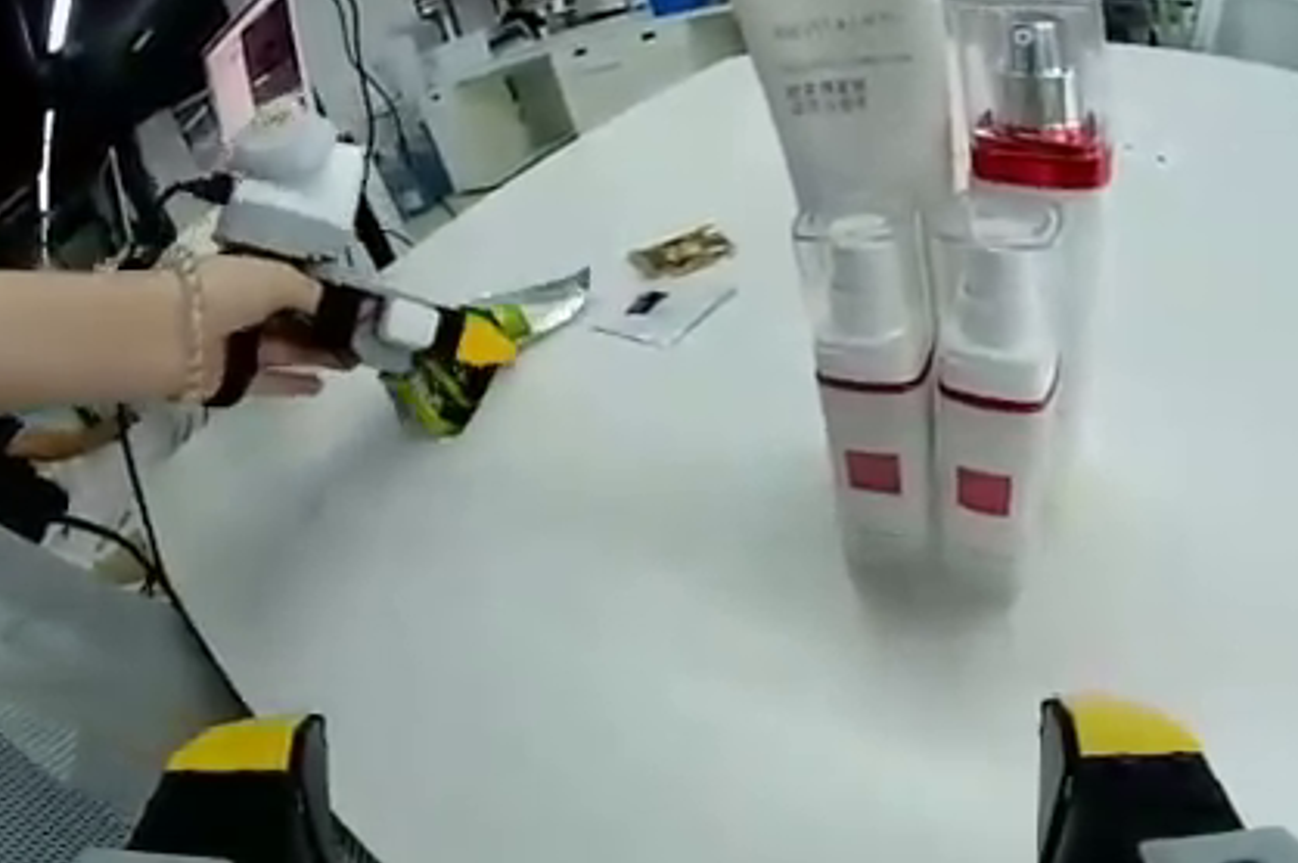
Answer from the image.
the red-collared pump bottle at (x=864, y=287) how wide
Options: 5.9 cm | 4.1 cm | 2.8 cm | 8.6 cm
2.8 cm
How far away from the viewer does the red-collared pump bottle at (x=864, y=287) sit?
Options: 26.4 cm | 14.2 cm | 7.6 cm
14.2 cm
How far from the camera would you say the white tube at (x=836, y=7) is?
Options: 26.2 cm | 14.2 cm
14.2 cm
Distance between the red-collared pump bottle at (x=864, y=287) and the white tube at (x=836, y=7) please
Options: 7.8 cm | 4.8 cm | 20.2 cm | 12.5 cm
7.8 cm
